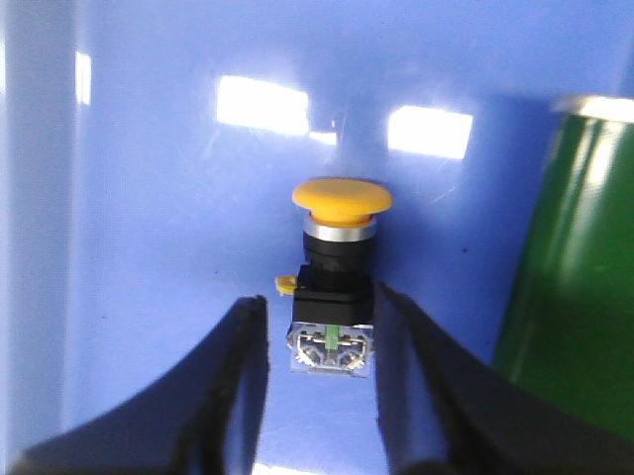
Point to a blue tray, then give the depth in cm. If something is missing from the image, reply NOT_FOUND.

(168, 198), 21 centimetres

How much distance separates the camera from the button? Use cm. No need to be exact. If something is missing from the image, reply NOT_FOUND.

~18 centimetres

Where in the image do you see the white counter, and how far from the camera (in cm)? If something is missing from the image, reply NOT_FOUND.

NOT_FOUND

